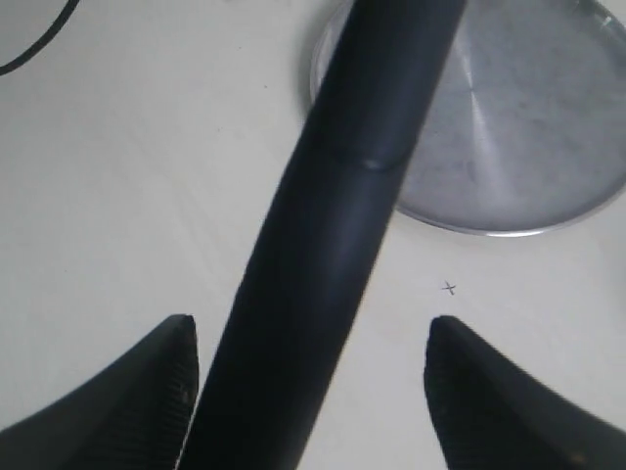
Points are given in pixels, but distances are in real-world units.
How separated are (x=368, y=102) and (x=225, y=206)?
11.31 inches

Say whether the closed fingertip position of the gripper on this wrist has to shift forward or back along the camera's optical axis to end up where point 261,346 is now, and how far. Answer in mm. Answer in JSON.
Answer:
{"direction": "back", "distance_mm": 38}

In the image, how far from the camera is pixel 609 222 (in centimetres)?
34.0

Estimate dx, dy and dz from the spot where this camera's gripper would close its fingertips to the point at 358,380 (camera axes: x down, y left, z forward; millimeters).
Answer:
(72, -30, 187)

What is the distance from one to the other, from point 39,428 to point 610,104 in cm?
41.7

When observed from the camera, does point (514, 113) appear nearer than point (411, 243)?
No

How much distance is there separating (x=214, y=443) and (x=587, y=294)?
1.015 ft

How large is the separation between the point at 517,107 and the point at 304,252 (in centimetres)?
35.1

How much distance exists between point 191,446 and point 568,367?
28.8cm

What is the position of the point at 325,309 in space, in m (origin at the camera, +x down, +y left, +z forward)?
(0.016, -0.002, 0.082)

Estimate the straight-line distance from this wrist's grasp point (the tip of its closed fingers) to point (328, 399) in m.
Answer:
0.202

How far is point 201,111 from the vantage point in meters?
0.394

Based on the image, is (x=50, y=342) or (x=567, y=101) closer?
(x=50, y=342)

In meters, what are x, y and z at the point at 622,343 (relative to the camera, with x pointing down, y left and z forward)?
(0.080, -0.197, 0.309)

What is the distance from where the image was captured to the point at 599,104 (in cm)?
37.2

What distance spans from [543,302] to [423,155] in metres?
0.131

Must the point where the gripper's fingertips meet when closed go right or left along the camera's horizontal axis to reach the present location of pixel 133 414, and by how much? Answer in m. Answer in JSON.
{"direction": "left", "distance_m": 0.029}

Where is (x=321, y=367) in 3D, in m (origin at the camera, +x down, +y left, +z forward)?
(0.026, -0.002, 0.084)

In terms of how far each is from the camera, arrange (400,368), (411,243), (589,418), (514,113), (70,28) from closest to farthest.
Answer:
(589,418) < (400,368) < (411,243) < (514,113) < (70,28)

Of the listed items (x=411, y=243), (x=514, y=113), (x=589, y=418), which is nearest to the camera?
(x=589, y=418)

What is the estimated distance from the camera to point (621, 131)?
35.7cm

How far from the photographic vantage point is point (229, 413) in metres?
0.084

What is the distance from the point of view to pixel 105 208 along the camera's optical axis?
0.363 m

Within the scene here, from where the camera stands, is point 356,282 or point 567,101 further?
point 567,101

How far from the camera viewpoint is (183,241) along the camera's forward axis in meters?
0.350

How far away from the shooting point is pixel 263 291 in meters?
0.083

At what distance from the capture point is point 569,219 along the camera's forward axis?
0.330 m
